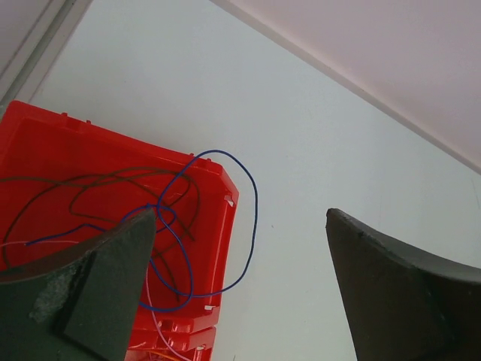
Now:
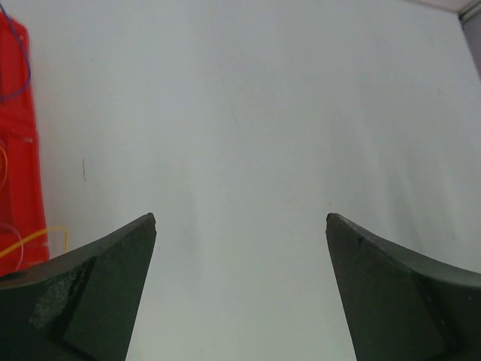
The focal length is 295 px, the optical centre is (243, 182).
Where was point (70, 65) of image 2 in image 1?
[252, 228]
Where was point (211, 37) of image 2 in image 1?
[378, 221]
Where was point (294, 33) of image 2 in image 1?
[445, 230]
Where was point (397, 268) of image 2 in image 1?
on the gripper
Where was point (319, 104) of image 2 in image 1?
hidden
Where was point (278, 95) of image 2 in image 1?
hidden
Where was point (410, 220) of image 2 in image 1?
out of view
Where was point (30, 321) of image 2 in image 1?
on the gripper
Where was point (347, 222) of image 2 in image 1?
on the gripper
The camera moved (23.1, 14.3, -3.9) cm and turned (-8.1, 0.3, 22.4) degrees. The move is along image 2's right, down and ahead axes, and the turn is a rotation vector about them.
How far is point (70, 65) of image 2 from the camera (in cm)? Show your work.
Match in image 1: (252, 228)
Lens distortion: small
With the camera's turn undone = (252, 228) rotated by (8.1, -0.3, -22.4) degrees = (259, 180)
Shift in x = 259 - 70 = 189 px
Pixels from centre = 259 - 243 = 16 px
Depth = (focal length * move right - pixels from centre * move ahead) / shift = (295 * 23.1 - 16 * (-3.9)) / 189 = (6814.5 - (-62.4)) / 189 = 6876.9 / 189 = 36.4 cm
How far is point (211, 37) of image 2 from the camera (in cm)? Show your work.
Match in image 1: (378, 221)
Lens distortion: small
With the camera's turn undone = (378, 221) rotated by (8.1, -0.3, -22.4) degrees = (373, 126)
Shift in x = 373 - 211 = 162 px
Pixels from centre = 373 - 243 = 130 px
Depth = (focal length * move right - pixels from centre * move ahead) / shift = (295 * 23.1 - 130 * (-3.9)) / 162 = (6814.5 - (-507)) / 162 = 7321.5 / 162 = 45.2 cm
